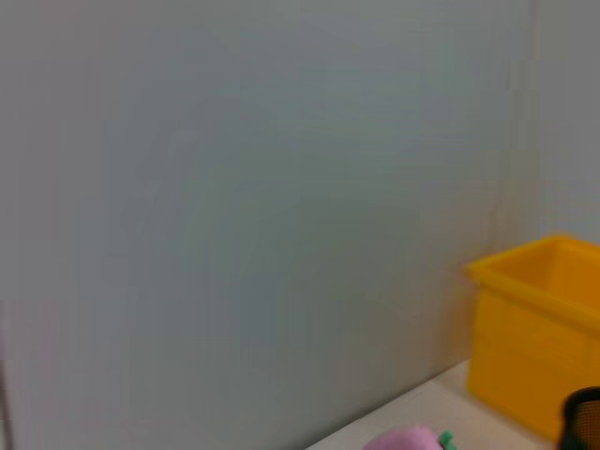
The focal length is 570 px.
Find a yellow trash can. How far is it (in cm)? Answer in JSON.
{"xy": [536, 353], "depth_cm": 42.5}
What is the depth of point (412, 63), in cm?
36.8
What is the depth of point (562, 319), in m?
0.40
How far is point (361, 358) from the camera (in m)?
0.43
